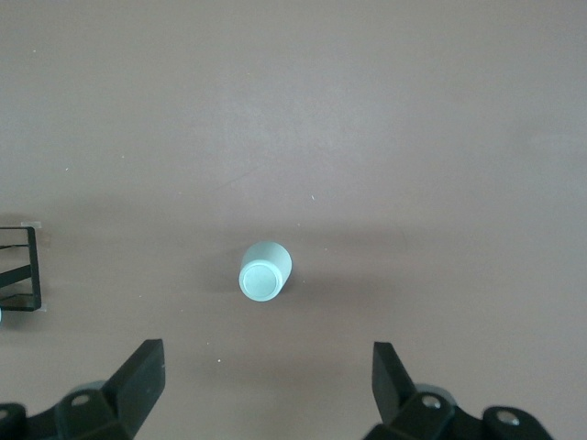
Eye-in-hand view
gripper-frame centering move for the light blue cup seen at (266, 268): Left 24 millimetres; down 34 millimetres.
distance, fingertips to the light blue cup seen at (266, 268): 294 millimetres.
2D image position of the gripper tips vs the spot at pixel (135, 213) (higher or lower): Lower.
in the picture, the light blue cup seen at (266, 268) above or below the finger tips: Above.
